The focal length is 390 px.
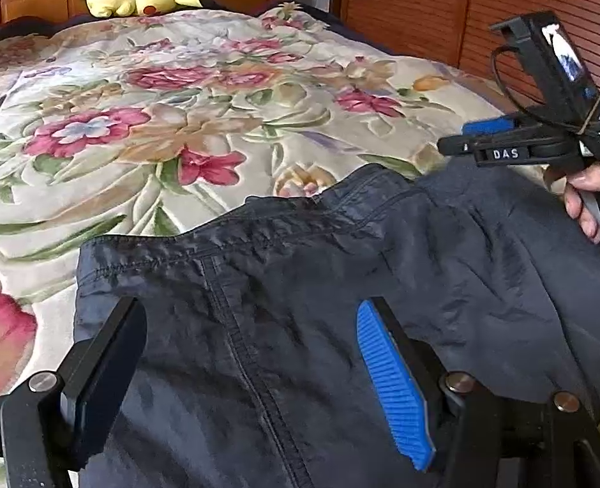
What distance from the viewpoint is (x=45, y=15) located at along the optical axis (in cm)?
114.4

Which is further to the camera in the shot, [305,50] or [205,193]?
[305,50]

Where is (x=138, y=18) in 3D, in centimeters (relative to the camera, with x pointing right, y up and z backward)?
(-57.1, 81.5, -116.7)

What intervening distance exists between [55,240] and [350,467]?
1.067 feet

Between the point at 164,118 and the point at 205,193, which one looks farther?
the point at 164,118

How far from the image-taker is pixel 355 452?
173 millimetres

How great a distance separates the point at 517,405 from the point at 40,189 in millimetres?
490

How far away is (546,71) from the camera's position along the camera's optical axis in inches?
8.08

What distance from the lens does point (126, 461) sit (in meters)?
0.15

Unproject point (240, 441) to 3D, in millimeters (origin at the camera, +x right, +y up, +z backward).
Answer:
(-25, -94, -168)

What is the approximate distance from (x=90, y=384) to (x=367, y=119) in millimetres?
634

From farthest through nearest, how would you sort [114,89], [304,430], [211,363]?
1. [114,89]
2. [211,363]
3. [304,430]

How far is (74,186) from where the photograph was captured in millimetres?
408

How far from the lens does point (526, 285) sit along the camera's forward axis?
29.6cm

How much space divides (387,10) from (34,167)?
1.30 m

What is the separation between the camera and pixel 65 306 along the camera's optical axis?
10.64 inches

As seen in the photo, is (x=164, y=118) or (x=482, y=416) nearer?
(x=482, y=416)

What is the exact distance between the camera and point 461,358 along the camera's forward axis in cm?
24.3

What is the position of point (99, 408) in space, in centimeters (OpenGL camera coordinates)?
(-4.3, -3.7, -7.3)

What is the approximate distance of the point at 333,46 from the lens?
40.00 inches

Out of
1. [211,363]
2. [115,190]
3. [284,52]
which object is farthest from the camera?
[284,52]

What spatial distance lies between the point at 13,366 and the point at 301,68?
0.86 metres

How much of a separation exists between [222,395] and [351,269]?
0.15 meters
